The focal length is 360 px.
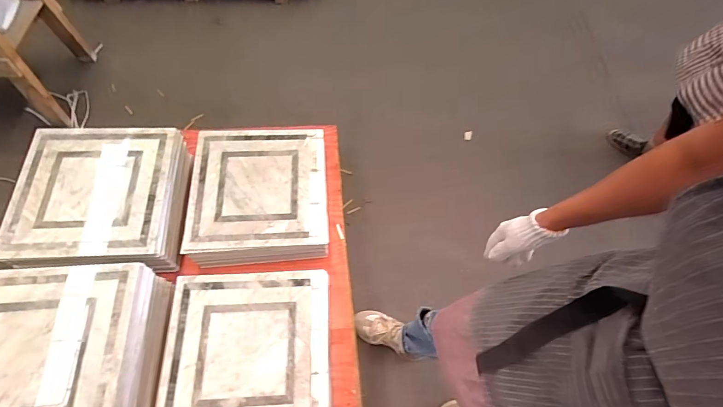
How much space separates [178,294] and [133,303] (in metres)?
0.112

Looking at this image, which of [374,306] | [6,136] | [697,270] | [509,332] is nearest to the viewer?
[697,270]

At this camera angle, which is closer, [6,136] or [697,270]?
[697,270]

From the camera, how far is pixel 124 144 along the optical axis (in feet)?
3.494

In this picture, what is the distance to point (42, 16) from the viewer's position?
143.7 cm

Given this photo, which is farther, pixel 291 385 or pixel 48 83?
pixel 48 83

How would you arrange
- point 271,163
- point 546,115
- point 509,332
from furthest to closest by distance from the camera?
point 546,115 > point 271,163 > point 509,332

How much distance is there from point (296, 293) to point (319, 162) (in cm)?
42.0

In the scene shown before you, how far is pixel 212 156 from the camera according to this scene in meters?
1.114

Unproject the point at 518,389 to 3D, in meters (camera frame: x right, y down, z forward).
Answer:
(0.225, 0.268, 0.510)

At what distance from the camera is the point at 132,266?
2.873 feet

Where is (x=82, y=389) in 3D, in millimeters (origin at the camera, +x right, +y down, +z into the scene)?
(-600, 399, 754)

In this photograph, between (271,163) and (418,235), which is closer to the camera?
(271,163)

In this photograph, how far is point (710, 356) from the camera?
0.663ft

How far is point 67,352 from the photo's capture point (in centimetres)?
78.7

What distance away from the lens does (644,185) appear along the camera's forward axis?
407mm

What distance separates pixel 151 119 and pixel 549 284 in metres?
1.690

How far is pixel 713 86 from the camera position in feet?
3.289

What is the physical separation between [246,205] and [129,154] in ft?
1.232

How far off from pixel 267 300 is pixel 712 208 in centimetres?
90.1

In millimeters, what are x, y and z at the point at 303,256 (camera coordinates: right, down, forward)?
(-190, 172, 1152)

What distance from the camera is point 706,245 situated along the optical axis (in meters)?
0.212

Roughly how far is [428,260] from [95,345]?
99.2 cm
